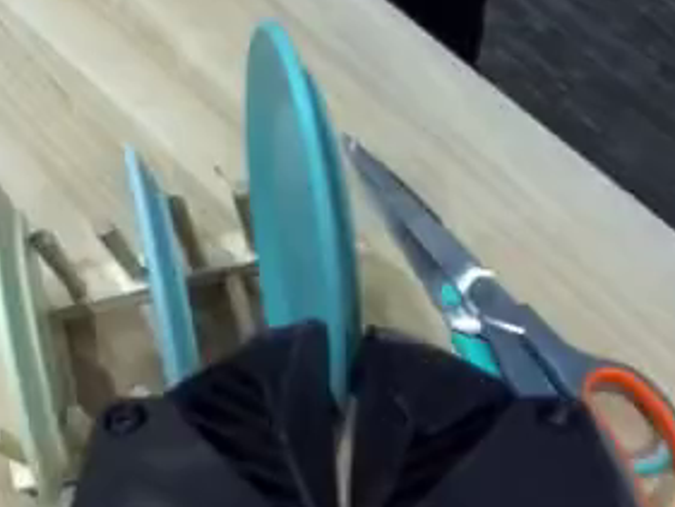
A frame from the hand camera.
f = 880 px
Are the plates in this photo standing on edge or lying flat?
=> Standing on edge
Depth of the rack seen at column 109, row 308 from the viewer in meters? Use a full sentence.
=> The depth of the rack seen at column 109, row 308 is 0.378 metres.
Give me the direct distance from the spot at pixel column 428, row 147 to the spot at pixel column 529, row 157. (Unit: meters) Use a full sentence.
=> The spot at pixel column 529, row 157 lies at a distance from the spot at pixel column 428, row 147 of about 0.047 metres.
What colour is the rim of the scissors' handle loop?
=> The rim of the handle loop is orange.
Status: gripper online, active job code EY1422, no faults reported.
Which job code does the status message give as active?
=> The active job code is EY1422.
How far back from the lens is the spot at pixel column 438, row 315 in meters? Use a full sentence.
=> From where the picture was taken, the spot at pixel column 438, row 315 is about 0.379 metres away.
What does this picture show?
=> A black gripper is at a teal plate, with other plates standing in a wooden rack and a pair of scissors beside them on a wood-grain table.
I'd like to know the distance between the spot at pixel column 460, row 227 and the rack seen at column 109, row 308. (Unit: meters) Use a full sentence.
=> The distance from the spot at pixel column 460, row 227 to the rack seen at column 109, row 308 is 0.158 metres.
